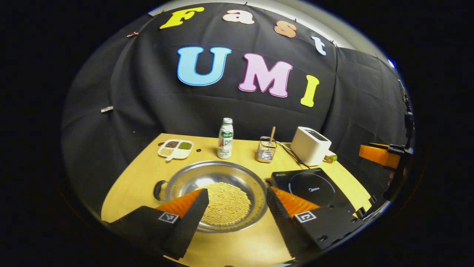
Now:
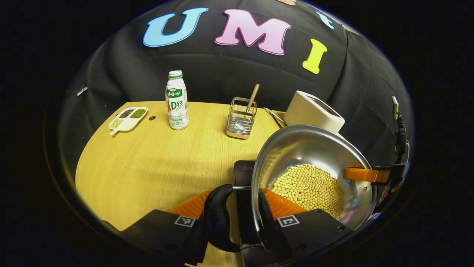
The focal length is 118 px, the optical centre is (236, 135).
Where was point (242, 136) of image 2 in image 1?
[268, 161]
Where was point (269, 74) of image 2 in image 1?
[277, 113]
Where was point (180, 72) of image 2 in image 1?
[230, 120]
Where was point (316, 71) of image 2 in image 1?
[311, 104]
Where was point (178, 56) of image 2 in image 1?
[211, 98]
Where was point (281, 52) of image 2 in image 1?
[285, 95]
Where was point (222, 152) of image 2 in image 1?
[259, 171]
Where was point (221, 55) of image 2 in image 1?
[243, 100]
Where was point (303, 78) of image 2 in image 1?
[301, 113]
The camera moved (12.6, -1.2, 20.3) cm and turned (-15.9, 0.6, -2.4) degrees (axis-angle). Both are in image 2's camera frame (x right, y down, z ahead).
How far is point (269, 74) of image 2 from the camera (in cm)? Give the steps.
In image 1: (277, 113)
Lens distortion: too large to triangulate
Depth ~ 54.0 cm
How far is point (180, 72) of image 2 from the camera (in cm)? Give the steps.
In image 1: (230, 120)
Lens distortion: too large to triangulate
Depth ~ 24.7 cm
